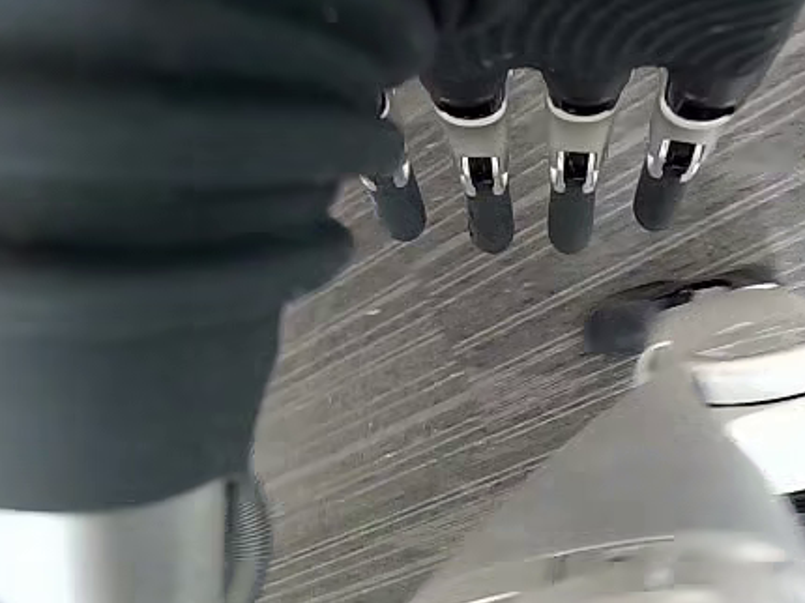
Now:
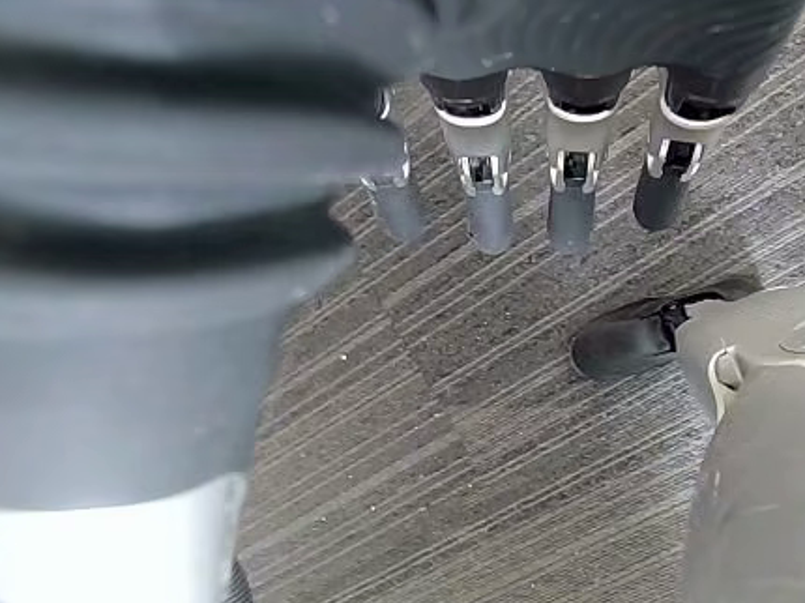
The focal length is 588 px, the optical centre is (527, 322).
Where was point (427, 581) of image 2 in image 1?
[433, 527]
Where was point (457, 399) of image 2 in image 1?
[475, 361]
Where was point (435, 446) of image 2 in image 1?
[451, 403]
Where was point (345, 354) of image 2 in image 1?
[376, 309]
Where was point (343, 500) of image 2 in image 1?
[362, 445]
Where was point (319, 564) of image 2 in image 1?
[336, 500]
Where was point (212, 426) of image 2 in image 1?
on the gripper
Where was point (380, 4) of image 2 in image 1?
on the gripper
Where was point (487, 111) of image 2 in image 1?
on the gripper
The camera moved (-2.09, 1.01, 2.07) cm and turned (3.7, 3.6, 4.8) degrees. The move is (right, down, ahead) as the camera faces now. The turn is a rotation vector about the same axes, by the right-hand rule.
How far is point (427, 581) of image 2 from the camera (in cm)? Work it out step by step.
Match in image 1: (433, 527)
Lens distortion: small
Corrected for the turn = (433, 527) rotated by (-3.7, -3.6, -4.8) degrees = (412, 582)
Parallax in x = 412 - 427 = -15 px
Pixels from centre = 412 - 527 = -115 px
Depth = (focal length × move right - pixels from centre × move ahead) / parallax = (588 × (-2.09) - (-115) × 2.07) / (-15) = (-1228.92 - (-238.05)) / (-15) = -990.87 / (-15) = 66.1 cm
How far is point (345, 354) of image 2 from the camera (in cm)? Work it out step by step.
Match in image 1: (376, 309)
Lens distortion: small
Corrected for the turn = (376, 309) rotated by (-3.7, -3.6, -4.8) degrees = (337, 362)
Parallax in x = 337 - 345 = -8 px, too small to triangulate
Estimated depth ≈ 64.9 cm
